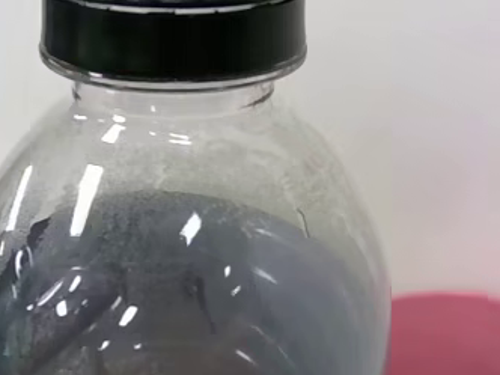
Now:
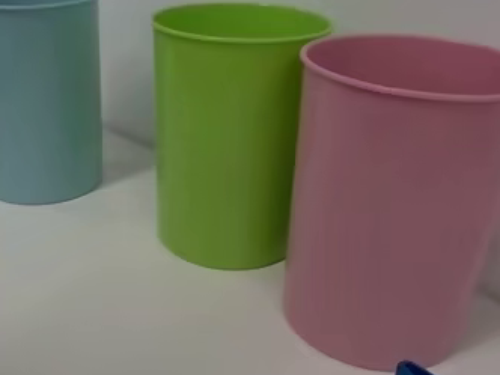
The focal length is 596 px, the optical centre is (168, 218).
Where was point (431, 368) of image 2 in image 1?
out of view
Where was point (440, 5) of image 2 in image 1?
[428, 247]
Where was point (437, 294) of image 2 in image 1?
out of view
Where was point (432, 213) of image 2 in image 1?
out of view
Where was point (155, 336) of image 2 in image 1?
out of view
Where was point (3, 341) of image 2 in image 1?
out of view
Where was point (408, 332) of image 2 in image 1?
out of view
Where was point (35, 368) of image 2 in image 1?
out of view
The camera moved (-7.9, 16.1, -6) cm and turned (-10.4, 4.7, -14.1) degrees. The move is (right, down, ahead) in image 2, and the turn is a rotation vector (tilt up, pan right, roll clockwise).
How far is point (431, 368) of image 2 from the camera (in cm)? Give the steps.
Same point in image 1: out of view, so can't triangulate
Depth by eye ~ 46.1 cm
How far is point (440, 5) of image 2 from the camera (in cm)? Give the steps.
Same point in image 1: (428, 247)
Lens distortion: small
Corrected for the turn = (428, 247) rotated by (10.4, -4.7, 14.1) degrees = (370, 195)
Parallax in y = 195 - 5 = 190 px
Pixels from centre = 195 - 218 = -23 px
Depth = (focal length * move down - pixels from centre * move ahead) / parallax = (596 * 16.1 - (-23) * (-6)) / 190 = (9595.6 - 138) / 190 = 9457.6 / 190 = 49.8 cm
